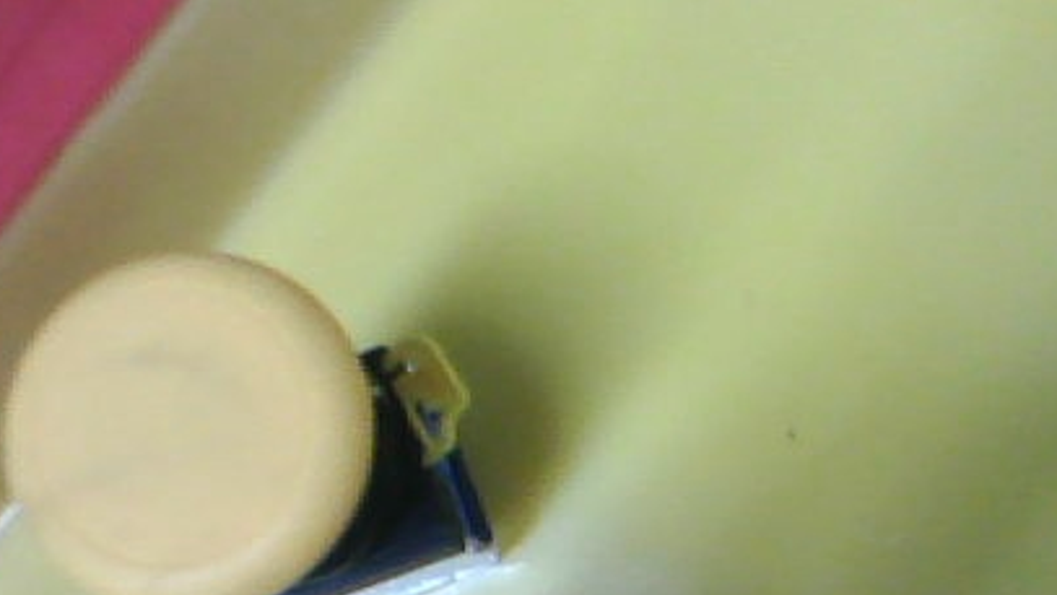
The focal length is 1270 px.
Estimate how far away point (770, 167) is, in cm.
20.1
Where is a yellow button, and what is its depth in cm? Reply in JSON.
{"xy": [188, 432], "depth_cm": 12.7}
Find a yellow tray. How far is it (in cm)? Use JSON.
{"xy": [905, 255], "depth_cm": 19.6}
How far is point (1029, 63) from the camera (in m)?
0.198
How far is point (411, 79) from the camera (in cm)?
21.0
